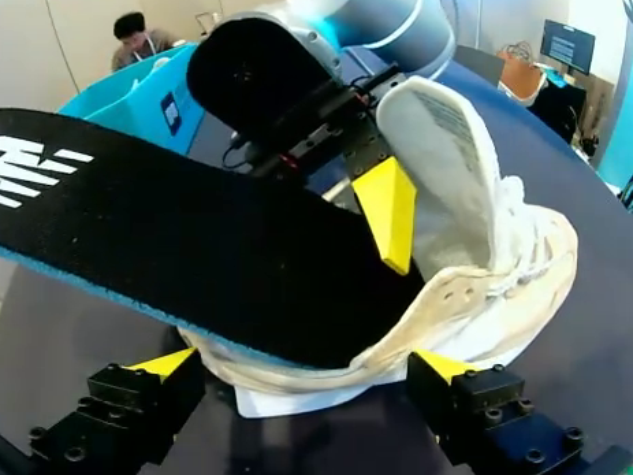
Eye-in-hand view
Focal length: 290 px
the surface at 99,101 z-depth - 19 in
farther of the surface at 127,73 and the surface at 520,195 - the surface at 127,73
greater camera distance (the surface at 384,137, the surface at 127,381) - the surface at 384,137
the surface at 458,29 camera depth - 57 in
